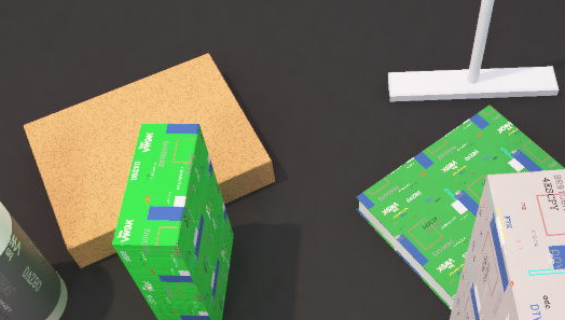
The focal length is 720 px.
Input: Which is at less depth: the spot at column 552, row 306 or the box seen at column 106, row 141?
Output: the spot at column 552, row 306
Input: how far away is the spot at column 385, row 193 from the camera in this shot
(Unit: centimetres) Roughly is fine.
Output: 60 cm
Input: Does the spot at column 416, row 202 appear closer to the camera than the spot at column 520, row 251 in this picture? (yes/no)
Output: no
